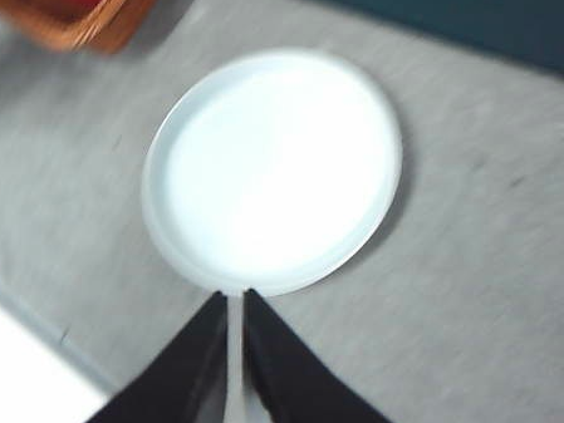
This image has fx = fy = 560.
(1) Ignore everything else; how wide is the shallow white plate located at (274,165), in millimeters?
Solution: Looks like 188 millimeters.
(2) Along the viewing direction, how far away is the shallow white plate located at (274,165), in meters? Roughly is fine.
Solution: About 0.41 meters.
